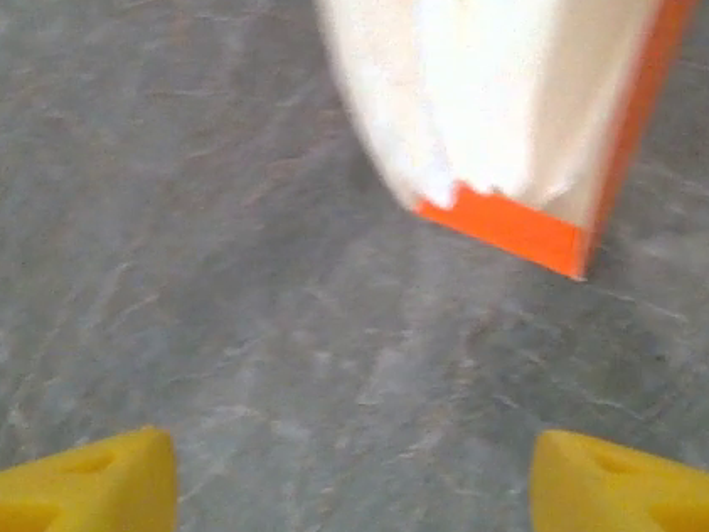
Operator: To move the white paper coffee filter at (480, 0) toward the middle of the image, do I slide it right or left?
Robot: Left
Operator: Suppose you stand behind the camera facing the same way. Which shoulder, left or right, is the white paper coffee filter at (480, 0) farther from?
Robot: Left
